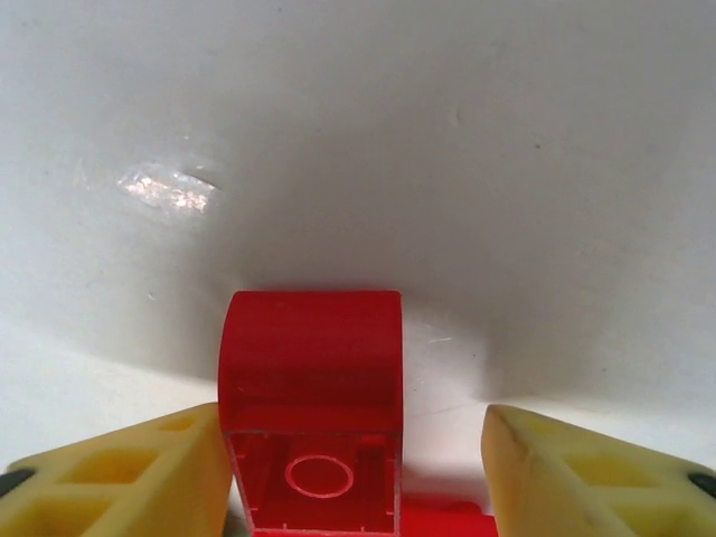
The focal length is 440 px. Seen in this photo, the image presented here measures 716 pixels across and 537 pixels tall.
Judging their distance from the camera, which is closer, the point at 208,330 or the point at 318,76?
the point at 318,76

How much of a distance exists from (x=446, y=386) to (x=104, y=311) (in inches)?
3.01

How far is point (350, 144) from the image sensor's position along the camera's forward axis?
0.07m

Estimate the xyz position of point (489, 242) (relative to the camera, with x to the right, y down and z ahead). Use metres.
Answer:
(0.025, -0.005, 0.081)

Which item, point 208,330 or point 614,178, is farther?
point 208,330

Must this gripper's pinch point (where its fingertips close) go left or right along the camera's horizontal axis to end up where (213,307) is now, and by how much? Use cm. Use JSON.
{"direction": "left", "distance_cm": 3.1}

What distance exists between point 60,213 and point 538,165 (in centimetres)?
8.7

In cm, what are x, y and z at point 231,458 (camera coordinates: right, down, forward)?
(-2.3, 3.5, 8.1)

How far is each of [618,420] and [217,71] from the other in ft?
0.36

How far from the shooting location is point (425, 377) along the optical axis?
3.86 inches

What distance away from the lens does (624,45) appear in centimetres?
6.4

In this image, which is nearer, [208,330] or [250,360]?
[250,360]

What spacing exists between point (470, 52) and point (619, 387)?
0.08 m

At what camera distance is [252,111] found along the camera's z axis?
72 millimetres

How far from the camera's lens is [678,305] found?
0.09 m

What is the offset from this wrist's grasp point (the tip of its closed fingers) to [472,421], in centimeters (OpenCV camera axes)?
(2.6, 0.3, 1.0)

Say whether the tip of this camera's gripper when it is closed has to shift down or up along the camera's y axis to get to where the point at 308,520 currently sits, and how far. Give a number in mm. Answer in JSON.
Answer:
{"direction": "down", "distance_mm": 18}

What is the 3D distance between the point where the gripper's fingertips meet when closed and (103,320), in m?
0.06

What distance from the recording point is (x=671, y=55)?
6.5 cm

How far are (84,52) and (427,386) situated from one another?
0.09 m

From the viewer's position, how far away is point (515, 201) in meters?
0.08

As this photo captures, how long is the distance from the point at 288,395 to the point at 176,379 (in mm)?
41

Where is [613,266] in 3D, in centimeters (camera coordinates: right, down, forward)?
(4.9, 0.0, 8.2)

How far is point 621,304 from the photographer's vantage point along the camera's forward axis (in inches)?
3.40

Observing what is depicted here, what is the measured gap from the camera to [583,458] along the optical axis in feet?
0.23
